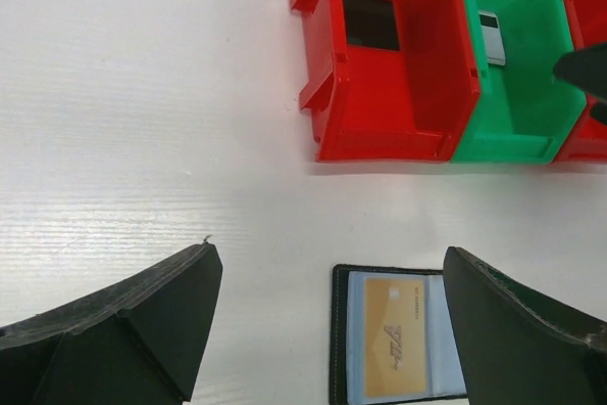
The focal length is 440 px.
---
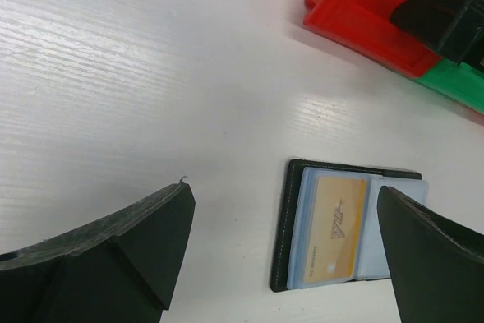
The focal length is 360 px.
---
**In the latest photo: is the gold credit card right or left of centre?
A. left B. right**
B

